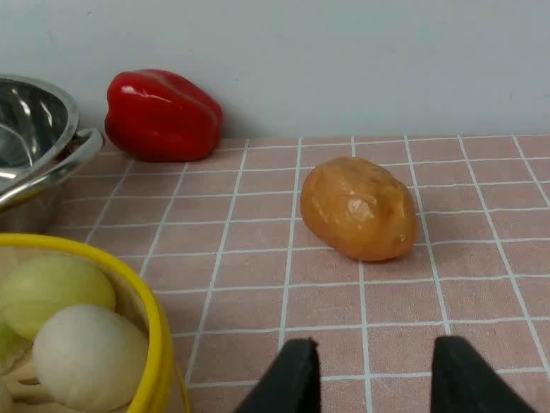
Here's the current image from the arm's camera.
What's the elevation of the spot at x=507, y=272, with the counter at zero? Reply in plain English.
It's 0.0 cm up.
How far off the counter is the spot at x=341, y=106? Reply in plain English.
Its height is 2.4 cm.
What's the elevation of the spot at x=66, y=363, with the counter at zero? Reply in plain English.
Its height is 5.3 cm.
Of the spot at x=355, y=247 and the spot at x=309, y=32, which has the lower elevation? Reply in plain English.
The spot at x=355, y=247 is lower.
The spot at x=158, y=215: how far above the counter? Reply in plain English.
It's 0.0 cm up.
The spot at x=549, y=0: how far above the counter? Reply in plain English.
It's 11.4 cm up.
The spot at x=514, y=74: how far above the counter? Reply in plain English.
It's 5.1 cm up.
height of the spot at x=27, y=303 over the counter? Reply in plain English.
Its height is 5.4 cm.
